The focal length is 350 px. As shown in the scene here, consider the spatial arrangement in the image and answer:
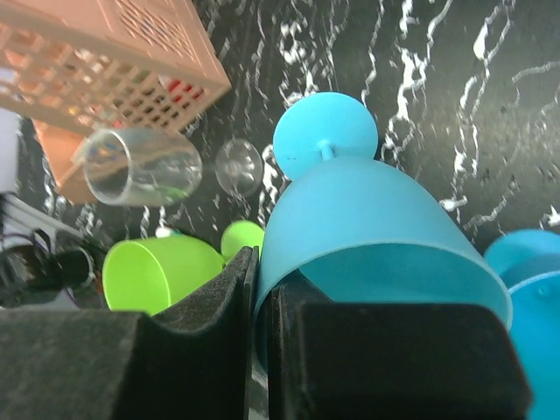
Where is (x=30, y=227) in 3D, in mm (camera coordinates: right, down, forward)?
(-498, 27, 677)

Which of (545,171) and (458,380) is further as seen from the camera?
(545,171)

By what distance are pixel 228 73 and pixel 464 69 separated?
256mm

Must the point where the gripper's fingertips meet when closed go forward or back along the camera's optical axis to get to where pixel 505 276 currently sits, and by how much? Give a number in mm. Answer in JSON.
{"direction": "forward", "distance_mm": 28}

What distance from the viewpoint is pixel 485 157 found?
0.972 ft

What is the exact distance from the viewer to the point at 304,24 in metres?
0.362

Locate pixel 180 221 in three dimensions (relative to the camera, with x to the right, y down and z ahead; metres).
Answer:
(-0.138, 0.012, 0.476)

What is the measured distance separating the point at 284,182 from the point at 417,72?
17.3 centimetres

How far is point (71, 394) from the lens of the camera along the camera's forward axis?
0.028 meters

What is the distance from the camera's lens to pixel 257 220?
1.362ft

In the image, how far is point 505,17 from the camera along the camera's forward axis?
0.279 metres

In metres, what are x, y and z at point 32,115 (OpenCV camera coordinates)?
(-0.228, -0.090, 0.313)

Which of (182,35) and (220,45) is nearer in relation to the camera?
(182,35)

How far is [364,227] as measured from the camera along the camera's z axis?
3.87 inches

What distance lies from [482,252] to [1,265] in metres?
0.579

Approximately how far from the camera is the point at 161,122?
426mm

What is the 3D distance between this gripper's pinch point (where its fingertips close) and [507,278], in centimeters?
12.6

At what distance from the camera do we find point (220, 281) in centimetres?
9.8

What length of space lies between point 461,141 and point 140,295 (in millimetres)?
324

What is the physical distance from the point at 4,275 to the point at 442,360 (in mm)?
576

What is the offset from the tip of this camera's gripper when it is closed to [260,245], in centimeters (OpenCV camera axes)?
(-1.6, 2.2, 26.4)

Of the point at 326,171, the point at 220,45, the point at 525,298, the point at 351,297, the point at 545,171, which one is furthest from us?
the point at 220,45

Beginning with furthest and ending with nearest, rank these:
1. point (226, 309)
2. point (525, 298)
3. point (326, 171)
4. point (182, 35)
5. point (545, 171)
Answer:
1. point (182, 35)
2. point (545, 171)
3. point (525, 298)
4. point (326, 171)
5. point (226, 309)

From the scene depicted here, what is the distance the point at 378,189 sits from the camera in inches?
4.65

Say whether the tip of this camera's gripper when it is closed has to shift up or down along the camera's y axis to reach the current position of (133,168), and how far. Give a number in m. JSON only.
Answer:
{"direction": "up", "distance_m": 0.050}

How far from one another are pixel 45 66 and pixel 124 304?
209 mm
